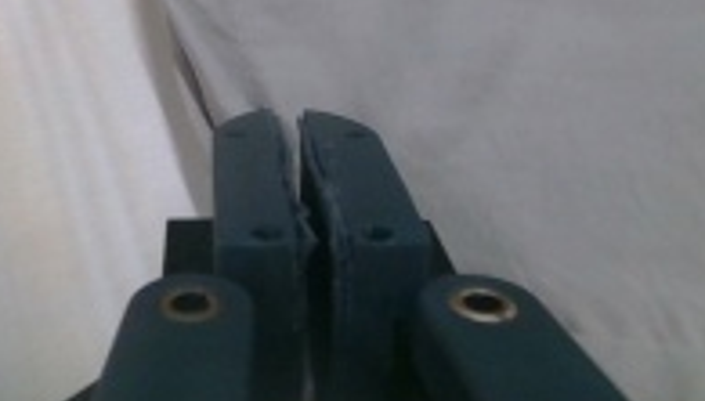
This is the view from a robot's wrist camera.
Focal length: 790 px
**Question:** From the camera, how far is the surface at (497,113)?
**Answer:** 0.134m

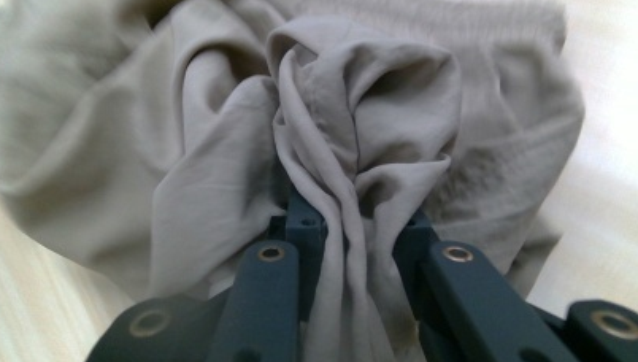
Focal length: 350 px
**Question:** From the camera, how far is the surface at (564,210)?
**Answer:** 0.150m

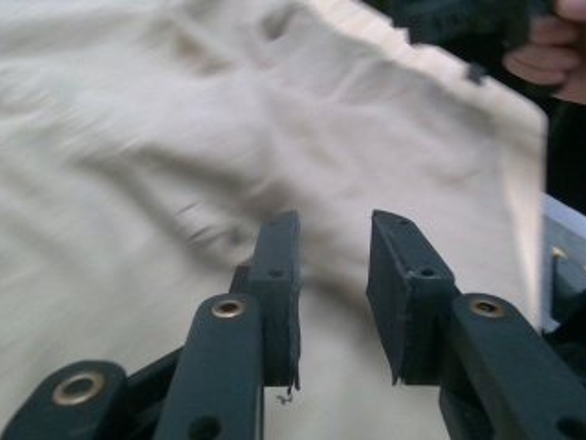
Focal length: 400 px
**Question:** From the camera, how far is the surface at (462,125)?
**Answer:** 0.362m

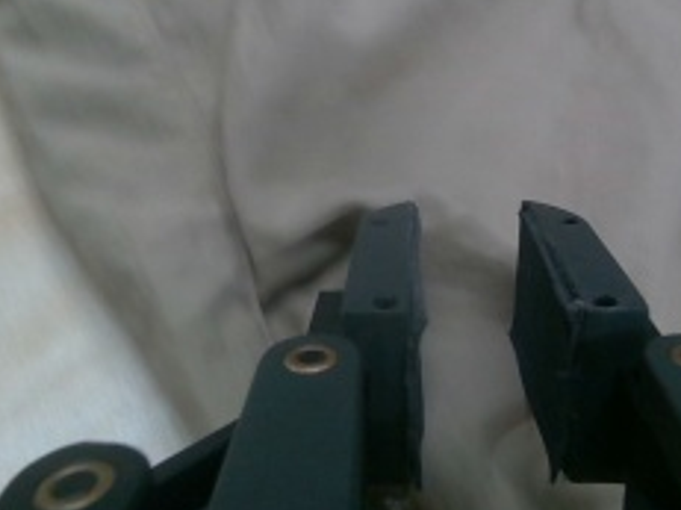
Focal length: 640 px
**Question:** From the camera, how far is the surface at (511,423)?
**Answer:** 0.096m

